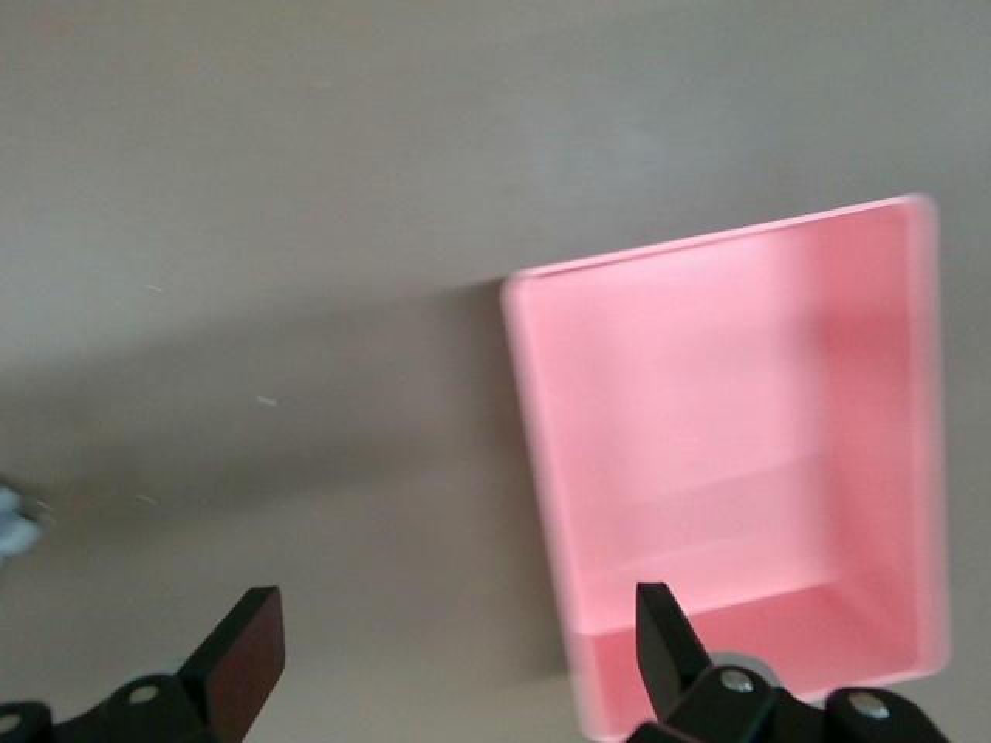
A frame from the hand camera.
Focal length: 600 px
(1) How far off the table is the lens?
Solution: It's 42.8 centimeters up.
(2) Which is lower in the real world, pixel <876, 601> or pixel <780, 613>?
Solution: Pixel <780, 613> is lower.
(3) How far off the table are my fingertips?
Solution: The drop is 28.0 centimeters.
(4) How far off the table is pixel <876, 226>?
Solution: Its height is 6.2 centimeters.
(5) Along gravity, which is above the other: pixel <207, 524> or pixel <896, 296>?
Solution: It's pixel <896, 296>.
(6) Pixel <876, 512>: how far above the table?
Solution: It's 4.5 centimeters up.
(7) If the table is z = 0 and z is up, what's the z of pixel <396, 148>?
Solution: It's 0.0 centimeters up.
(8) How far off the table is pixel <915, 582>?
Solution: Its height is 7.7 centimeters.
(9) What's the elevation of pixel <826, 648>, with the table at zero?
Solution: It's 6.2 centimeters up.
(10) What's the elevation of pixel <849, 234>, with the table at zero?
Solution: Its height is 3.8 centimeters.
